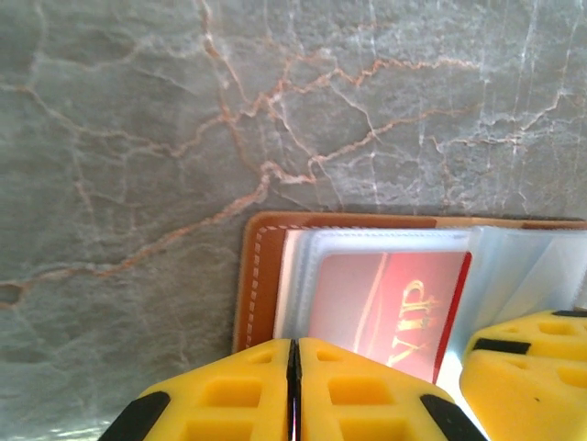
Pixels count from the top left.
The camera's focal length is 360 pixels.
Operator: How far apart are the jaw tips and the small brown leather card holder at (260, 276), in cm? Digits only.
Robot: 2.4
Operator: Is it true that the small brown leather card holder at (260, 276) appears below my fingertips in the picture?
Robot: no
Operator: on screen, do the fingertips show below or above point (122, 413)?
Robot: above
